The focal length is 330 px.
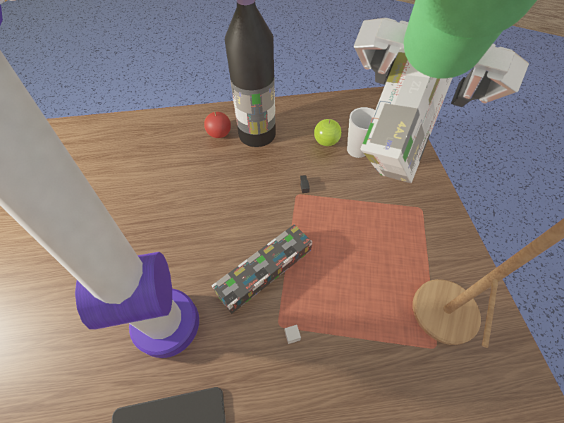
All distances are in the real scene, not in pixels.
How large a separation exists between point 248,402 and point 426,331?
0.300 metres

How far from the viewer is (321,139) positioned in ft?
2.430

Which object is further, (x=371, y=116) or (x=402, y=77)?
(x=371, y=116)

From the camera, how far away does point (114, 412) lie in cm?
48.1

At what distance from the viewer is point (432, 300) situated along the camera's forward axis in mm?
562

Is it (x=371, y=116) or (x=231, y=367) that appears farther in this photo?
(x=371, y=116)

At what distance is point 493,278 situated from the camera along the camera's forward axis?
427 mm

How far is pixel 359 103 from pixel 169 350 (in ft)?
2.293

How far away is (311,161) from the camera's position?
2.452 feet

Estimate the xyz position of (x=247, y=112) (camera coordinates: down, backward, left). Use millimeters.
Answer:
(-203, -686, 70)

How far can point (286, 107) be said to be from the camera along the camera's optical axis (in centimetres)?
84.3

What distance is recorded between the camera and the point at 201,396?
49.2 cm

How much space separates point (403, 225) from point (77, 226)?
0.558 m

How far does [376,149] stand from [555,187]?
169.7 centimetres

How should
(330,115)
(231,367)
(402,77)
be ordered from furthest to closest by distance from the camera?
(330,115) → (231,367) → (402,77)

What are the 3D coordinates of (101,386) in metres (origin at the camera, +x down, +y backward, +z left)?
(0.265, -0.506, 0.274)

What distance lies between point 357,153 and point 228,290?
16.15 inches

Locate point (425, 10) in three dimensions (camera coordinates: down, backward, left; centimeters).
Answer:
(-12.1, -20.1, -8.6)

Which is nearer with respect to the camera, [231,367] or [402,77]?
[402,77]

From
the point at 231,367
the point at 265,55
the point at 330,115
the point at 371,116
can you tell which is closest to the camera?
the point at 231,367

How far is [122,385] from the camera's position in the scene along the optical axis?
1.663 feet

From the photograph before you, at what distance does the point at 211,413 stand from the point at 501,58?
1.765 feet

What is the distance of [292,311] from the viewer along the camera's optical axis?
0.567m
